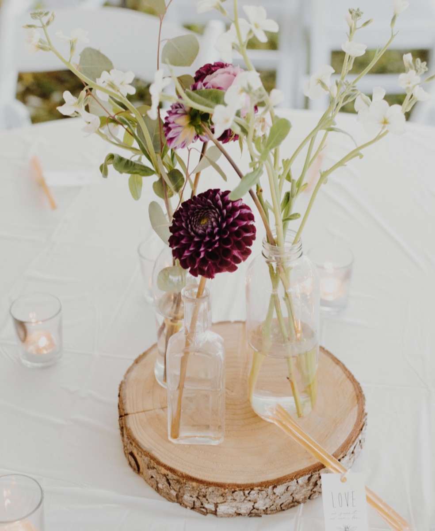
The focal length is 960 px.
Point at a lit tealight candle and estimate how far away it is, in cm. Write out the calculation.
Location: (39, 342)
Endpoints: (23, 344), (54, 340)
Size in pixels = √((54 − 23)² + (344 − 340)²) = 31 px
True size ≈ 3.3 cm
Depth = focal length × true size / size in pixels = 960 × 3.3 / 31 = 102.2 cm
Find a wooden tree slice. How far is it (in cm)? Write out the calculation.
Location: (246, 441)
Endpoints: (123, 441), (363, 435)
Size in pixels = √((363 − 123)² + (441 − 435)²) = 240 px
True size ≈ 22.2 cm
Depth = focal length × true size / size in pixels = 960 × 22.2 / 240 = 88.8 cm
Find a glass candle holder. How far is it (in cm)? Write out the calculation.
Location: (38, 328)
Endpoints: (35, 293), (41, 366)
Size in pixels = √((41 − 35)² + (366 − 293)²) = 73 px
True size ≈ 7.8 cm
Depth = focal length × true size / size in pixels = 960 × 7.8 / 73 = 102.6 cm
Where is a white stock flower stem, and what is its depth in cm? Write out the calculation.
Location: (108, 92)
Endpoints: (40, 21), (157, 166)
Size in pixels = √((157 − 40)² + (166 − 21)²) = 186 px
True size ≈ 15.3 cm
Depth = focal length × true size / size in pixels = 960 × 15.3 / 186 = 79.0 cm
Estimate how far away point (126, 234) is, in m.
1.230
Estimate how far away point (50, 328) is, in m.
1.003
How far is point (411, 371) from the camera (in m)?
1.003
